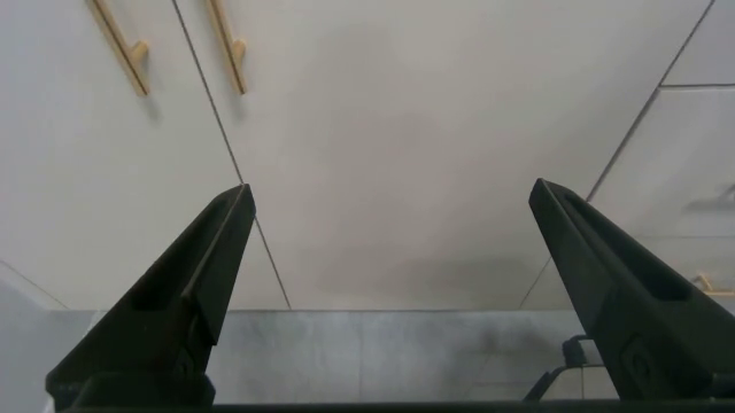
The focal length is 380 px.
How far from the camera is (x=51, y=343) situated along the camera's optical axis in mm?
676

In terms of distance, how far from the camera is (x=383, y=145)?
374mm

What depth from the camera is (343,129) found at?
1.175 feet

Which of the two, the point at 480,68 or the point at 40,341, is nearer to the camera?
the point at 480,68

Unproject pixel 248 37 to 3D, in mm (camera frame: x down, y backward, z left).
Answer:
(-135, -286, 93)

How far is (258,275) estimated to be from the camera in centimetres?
57.6

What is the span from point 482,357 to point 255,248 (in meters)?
0.509

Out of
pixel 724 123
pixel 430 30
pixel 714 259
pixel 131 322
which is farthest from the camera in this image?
pixel 714 259

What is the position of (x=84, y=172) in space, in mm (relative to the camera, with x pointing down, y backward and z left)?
(-42, -398, 310)

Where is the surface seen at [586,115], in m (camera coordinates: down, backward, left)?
(-0.092, -0.350, -0.209)

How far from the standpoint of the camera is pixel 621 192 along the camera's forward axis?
435 millimetres

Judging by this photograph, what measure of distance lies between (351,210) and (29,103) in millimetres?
329

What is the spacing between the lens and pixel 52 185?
1.351ft

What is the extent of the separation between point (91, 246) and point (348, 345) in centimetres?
48.8

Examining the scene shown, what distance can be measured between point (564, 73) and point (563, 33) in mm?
38

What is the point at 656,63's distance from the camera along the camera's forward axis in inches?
12.18

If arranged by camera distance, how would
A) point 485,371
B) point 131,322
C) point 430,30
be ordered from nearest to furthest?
point 131,322
point 430,30
point 485,371

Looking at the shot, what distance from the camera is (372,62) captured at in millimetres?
305

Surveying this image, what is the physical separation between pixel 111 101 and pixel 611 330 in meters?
0.398

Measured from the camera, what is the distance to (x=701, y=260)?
0.570 meters

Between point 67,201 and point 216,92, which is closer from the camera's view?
point 216,92

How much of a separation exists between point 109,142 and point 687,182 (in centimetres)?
63.6

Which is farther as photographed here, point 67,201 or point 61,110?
point 67,201
